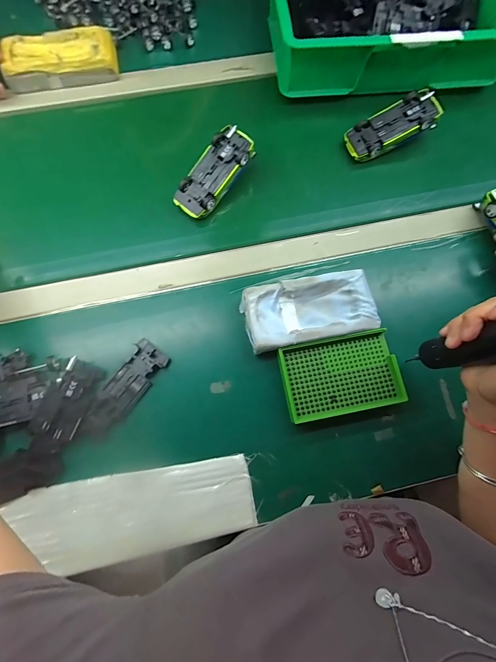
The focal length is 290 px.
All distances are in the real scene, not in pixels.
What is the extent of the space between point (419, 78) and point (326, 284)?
0.387 m

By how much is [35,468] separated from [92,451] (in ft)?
0.196

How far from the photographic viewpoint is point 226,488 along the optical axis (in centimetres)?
34.1

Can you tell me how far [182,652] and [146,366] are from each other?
0.259 metres

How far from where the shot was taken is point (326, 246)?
1.378 feet

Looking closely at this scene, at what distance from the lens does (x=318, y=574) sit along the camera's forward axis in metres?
0.210

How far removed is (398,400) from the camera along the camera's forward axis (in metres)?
0.347

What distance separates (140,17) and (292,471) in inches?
29.05

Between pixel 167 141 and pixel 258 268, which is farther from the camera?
pixel 167 141

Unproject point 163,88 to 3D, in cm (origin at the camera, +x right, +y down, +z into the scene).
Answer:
(-14.0, -40.0, 48.8)

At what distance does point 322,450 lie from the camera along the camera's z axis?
355mm

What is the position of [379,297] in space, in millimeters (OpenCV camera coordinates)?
(181, -46, 406)

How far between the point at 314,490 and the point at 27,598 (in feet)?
0.887

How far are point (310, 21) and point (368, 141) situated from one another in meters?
0.203

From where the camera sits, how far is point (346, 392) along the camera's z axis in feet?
1.174

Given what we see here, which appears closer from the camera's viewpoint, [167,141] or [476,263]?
[476,263]

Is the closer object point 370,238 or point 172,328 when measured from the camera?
point 172,328

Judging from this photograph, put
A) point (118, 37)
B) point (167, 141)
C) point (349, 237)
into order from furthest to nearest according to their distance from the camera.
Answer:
point (167, 141)
point (118, 37)
point (349, 237)

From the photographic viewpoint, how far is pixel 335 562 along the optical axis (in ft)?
0.710

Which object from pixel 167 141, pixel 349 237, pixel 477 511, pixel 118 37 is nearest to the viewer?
pixel 477 511

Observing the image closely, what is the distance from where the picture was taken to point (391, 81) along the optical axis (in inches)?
18.43

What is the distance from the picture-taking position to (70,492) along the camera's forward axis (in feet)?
1.096

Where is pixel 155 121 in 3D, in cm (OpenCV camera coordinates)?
(-24.4, -54.9, 77.5)
